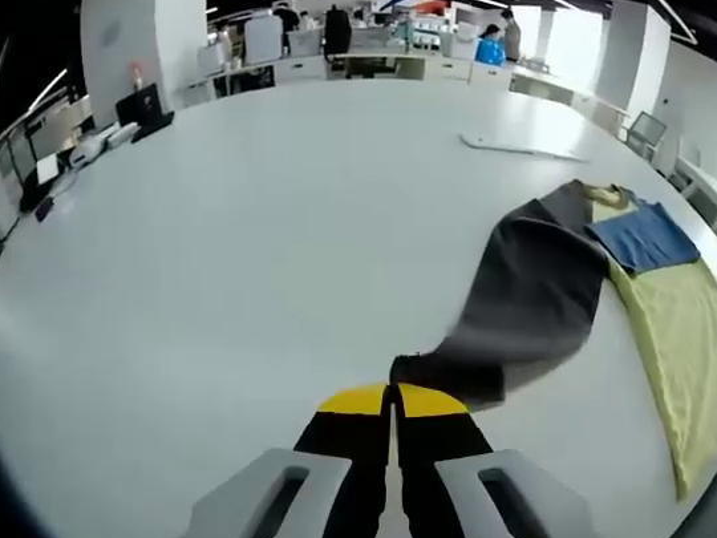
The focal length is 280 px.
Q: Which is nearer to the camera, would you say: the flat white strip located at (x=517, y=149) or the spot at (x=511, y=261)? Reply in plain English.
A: Out of the flat white strip located at (x=517, y=149) and the spot at (x=511, y=261), closest to the camera is the spot at (x=511, y=261).
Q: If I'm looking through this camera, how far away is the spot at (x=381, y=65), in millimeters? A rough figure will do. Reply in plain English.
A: The spot at (x=381, y=65) lies at roughly 2629mm from the camera.
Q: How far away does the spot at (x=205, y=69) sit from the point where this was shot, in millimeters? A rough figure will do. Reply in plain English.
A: The estimated depth of the spot at (x=205, y=69) from the camera is 1589mm.
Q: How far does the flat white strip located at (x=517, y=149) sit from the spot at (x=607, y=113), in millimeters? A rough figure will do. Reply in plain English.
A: The distance from the spot at (x=607, y=113) to the flat white strip located at (x=517, y=149) is 3372mm.
